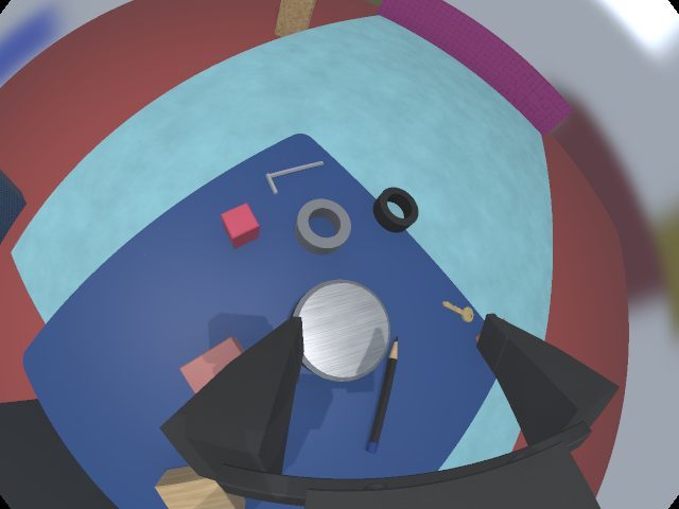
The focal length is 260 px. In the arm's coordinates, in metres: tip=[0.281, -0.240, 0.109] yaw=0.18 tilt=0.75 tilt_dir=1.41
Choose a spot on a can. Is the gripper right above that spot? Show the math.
Can: pixel (343, 330)
Going straight down, the gripper lands at: (335, 342)
Offset right in the picture ≈ 0.007 m
Offset up in the picture ≈ 0.010 m
Picture right, in the arm's axes = (cos(yaw), sin(yaw)) = (cos(0.18), sin(0.18)) = (0.984, 0.179)
Picture up, in the arm's axes = (-sin(yaw), cos(yaw)) = (-0.179, 0.984)
Move = offset right × picture right + offset up × picture up = 0.007 × (0.984, 0.179) + 0.010 × (-0.179, 0.984) = (0.005, 0.011) m
New position = tip + move = (0.281, -0.240) + (0.005, 0.011) = (0.286, -0.229) m
Distance to move = √(0.005² + 0.011²) = 0.012 m
Lined up (within 0.02 m)? 0.012 < 0.02, so yes
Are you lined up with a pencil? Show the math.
Pencil: pixel (383, 399)
Going straight down, the gripper lands at: (335, 342)
Offset right in the picture ≈ 0.055 m
Offset up in the picture ≈ -0.054 m
Picture right, in the arm's axes = (cos(yaw), sin(yaw)) = (cos(0.18), sin(0.18)) = (0.984, 0.179)
Picture up, in the arm's axes = (-sin(yaw), cos(yaw)) = (-0.179, 0.984)
Move = offset right × picture right + offset up × picture up = 0.055 × (0.984, 0.179) + (-0.054) × (-0.179, 0.984) = (0.064, -0.043) m
New position = tip + move = (0.281, -0.240) + (0.064, -0.043) = (0.345, -0.283) m
Distance to move = √(0.064² + (-0.043)²) = 0.077 m
Lined up (within 0.02 m)? 0.077 ≥ 0.02, so no
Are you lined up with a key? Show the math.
Key: pixel (463, 312)
Going straight down, the gripper lands at: (335, 342)
Offset right in the picture ≈ 0.166 m
Offset up in the picture ≈ 0.033 m
Picture right, in the arm's axes = (cos(yaw), sin(yaw)) = (cos(0.18), sin(0.18)) = (0.984, 0.179)
Picture up, in the arm's axes = (-sin(yaw), cos(yaw)) = (-0.179, 0.984)
Move = offset right × picture right + offset up × picture up = 0.166 × (0.984, 0.179) + 0.033 × (-0.179, 0.984) = (0.157, 0.062) m
New position = tip + move = (0.281, -0.240) + (0.157, 0.062) = (0.438, -0.178) m
Distance to move = √(0.157² + 0.062²) = 0.169 m
Lined up (within 0.02 m)? 0.169 ≥ 0.02, so no
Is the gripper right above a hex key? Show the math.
Hex key: pixel (286, 172)
Going straight down, the gripper lands at: (335, 342)
Offset right in the picture ≈ -0.051 m
Offset up in the picture ≈ 0.175 m
Picture right, in the arm's axes = (cos(yaw), sin(yaw)) = (cos(0.18), sin(0.18)) = (0.984, 0.179)
Picture up, in the arm's axes = (-sin(yaw), cos(yaw)) = (-0.179, 0.984)
Move = offset right × picture right + offset up × picture up = -0.051 × (0.984, 0.179) + 0.175 × (-0.179, 0.984) = (-0.082, 0.163) m
New position = tip + move = (0.281, -0.240) + (-0.082, 0.163) = (0.199, -0.077) m
Distance to move = √((-0.082)² + 0.163²) = 0.182 m
Lined up (within 0.02 m)? 0.182 ≥ 0.02, so no
